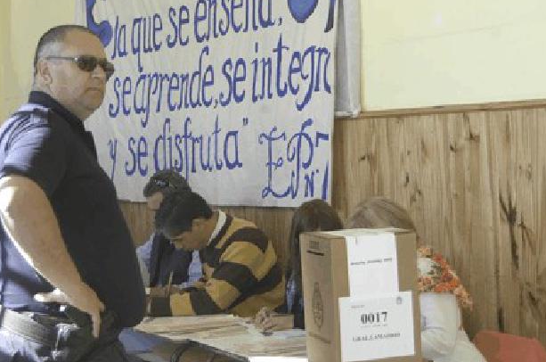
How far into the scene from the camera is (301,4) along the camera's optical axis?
524 cm

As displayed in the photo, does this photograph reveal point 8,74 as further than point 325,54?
Yes

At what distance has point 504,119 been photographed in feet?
13.9

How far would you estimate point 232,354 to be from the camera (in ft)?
12.7

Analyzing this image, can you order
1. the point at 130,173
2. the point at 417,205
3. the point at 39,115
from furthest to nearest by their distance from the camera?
the point at 130,173
the point at 417,205
the point at 39,115

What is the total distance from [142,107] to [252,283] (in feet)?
6.59

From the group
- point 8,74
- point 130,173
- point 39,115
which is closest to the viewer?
point 39,115

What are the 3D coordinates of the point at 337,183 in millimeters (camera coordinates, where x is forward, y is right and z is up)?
(5104, 291, -10)

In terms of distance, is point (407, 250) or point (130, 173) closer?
point (407, 250)

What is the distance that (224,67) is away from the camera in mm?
5799

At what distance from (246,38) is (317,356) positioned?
252cm

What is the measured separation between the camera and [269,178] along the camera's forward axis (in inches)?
215

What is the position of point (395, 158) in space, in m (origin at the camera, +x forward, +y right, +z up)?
(4.74, 0.51, 0.10)

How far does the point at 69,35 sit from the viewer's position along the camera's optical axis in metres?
3.29

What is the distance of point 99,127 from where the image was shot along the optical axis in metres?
7.01

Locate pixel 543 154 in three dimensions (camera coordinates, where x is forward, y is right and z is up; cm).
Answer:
(408, 98, 10)

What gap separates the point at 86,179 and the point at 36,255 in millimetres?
294

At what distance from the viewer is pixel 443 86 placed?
4.52 metres

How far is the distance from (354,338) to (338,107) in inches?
75.6

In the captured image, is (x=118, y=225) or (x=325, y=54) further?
(x=325, y=54)

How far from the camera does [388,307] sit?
334cm

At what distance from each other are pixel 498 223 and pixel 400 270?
105 centimetres

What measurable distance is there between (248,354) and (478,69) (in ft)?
4.76
